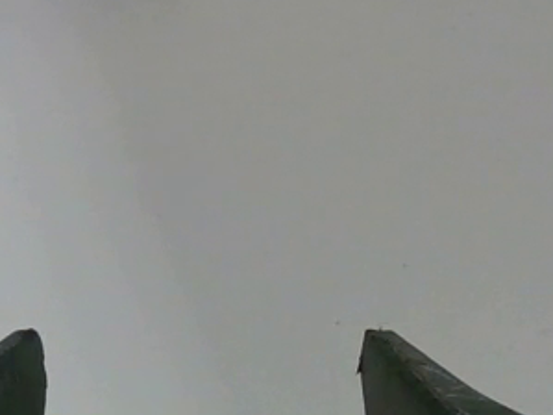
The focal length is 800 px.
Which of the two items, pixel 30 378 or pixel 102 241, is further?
pixel 102 241

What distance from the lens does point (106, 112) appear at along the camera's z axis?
34.7cm

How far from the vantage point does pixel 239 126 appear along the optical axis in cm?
34.8

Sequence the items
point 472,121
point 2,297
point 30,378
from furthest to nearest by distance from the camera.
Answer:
point 472,121
point 2,297
point 30,378

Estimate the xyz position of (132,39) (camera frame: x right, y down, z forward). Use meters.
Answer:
(-0.065, -0.074, 0.353)

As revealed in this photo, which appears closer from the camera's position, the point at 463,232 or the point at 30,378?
the point at 30,378

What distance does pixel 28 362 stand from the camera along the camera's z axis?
0.422 feet

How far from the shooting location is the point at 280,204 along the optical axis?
13.52 inches

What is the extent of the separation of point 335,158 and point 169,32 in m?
0.092

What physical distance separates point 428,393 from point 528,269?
0.250m

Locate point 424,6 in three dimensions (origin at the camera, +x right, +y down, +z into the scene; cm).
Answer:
(6.4, -8.8, 36.2)

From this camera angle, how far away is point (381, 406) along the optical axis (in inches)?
5.17

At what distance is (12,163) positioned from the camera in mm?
341

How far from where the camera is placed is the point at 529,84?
1.173ft

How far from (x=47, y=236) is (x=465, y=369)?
0.186 meters

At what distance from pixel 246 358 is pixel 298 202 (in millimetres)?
70

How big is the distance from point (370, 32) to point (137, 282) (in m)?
0.149

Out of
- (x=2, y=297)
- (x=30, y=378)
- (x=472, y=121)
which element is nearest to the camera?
(x=30, y=378)

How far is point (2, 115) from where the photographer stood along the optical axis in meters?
0.345

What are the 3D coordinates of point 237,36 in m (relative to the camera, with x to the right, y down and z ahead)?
(-0.018, -0.075, 0.356)

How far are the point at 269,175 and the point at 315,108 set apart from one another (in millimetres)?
36

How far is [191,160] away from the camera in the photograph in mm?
345

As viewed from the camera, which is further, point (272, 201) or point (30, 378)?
point (272, 201)
